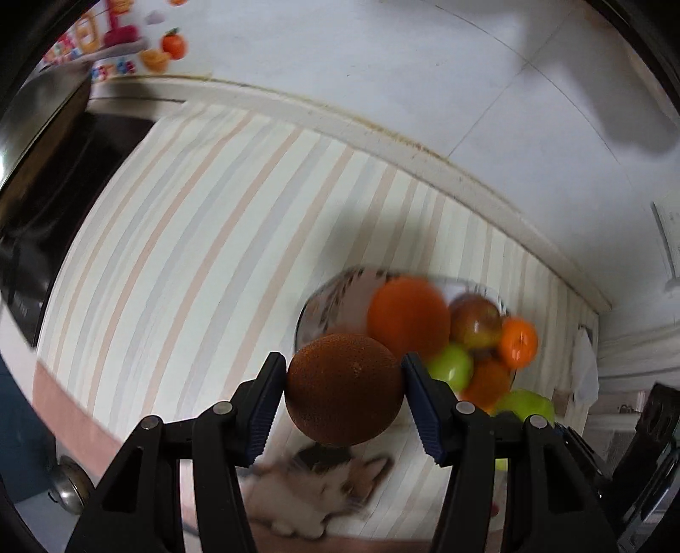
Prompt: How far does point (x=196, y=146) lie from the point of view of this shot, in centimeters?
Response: 27.4 centimeters

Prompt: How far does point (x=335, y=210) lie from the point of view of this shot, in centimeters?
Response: 29.4 centimeters

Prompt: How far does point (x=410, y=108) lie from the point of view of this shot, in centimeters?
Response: 24.7 centimeters

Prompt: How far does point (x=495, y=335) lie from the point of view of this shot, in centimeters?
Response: 23.1 centimeters

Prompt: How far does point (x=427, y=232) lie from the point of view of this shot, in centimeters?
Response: 31.6 centimeters

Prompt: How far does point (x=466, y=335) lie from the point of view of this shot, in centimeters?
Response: 23.6 centimeters

